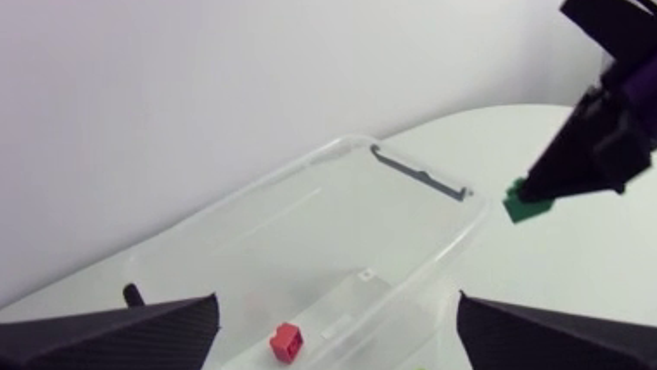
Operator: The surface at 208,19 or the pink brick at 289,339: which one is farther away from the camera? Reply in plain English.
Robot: I think the surface at 208,19.
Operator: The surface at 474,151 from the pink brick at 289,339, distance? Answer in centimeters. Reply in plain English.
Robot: It comes to 49.3 centimetres.
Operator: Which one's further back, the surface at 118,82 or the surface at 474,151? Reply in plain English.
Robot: The surface at 474,151.
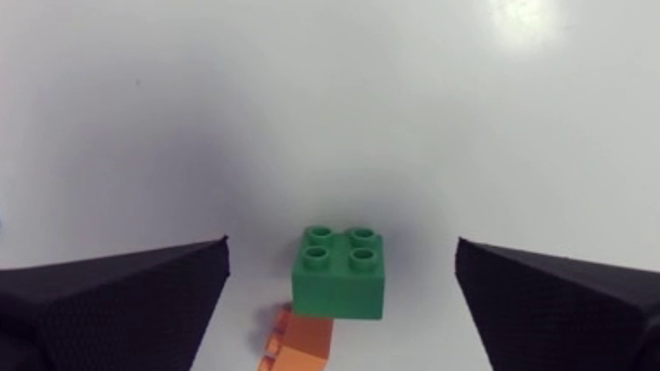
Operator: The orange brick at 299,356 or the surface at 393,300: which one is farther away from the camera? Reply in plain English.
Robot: I think the surface at 393,300.
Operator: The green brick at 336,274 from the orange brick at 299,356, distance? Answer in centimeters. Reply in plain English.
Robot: It comes to 4.4 centimetres.
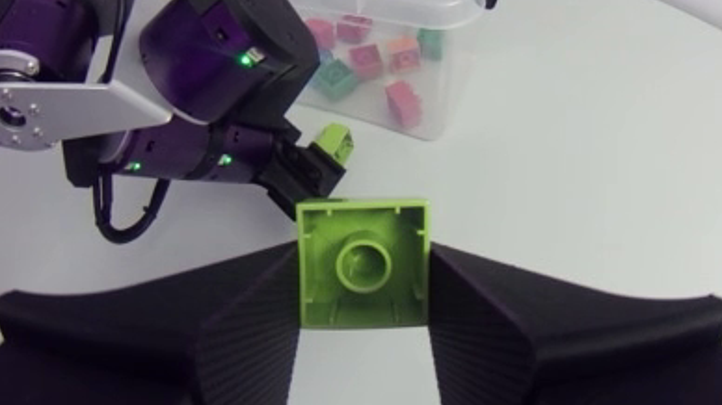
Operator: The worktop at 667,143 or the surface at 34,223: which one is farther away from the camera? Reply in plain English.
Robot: I think the surface at 34,223.
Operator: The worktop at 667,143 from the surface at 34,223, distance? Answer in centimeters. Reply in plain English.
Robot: It comes to 73.4 centimetres.
